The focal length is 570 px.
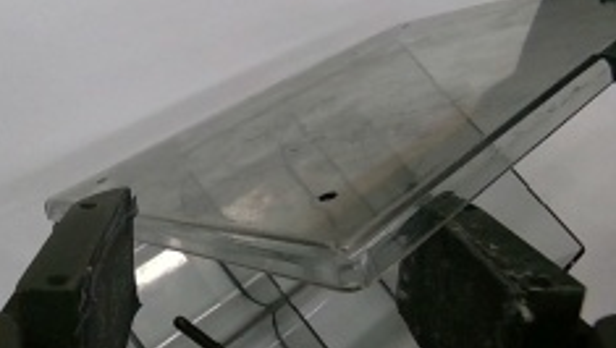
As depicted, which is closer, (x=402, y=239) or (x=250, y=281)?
(x=402, y=239)

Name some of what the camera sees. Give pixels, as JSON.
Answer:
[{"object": "lid", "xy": [339, 147]}]

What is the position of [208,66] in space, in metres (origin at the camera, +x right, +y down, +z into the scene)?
(-0.050, -0.053, 0.282)

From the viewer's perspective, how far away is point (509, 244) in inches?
3.14

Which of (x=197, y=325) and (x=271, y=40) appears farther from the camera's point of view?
(x=271, y=40)

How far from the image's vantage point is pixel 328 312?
0.239 m

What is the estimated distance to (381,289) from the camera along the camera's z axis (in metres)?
0.255

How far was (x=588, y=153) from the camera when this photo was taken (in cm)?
37.2

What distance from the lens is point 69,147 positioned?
22.8 cm

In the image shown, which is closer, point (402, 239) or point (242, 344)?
point (402, 239)

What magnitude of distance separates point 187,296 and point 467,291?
15.5 centimetres

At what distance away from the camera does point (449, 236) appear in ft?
0.273

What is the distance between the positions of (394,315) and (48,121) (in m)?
0.171

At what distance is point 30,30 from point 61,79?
0.101 feet

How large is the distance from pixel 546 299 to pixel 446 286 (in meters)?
0.017

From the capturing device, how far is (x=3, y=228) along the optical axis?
0.199 metres

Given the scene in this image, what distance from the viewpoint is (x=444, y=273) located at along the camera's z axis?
0.085 m

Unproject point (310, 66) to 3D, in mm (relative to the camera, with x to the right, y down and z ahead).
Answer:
(0, -57, 313)
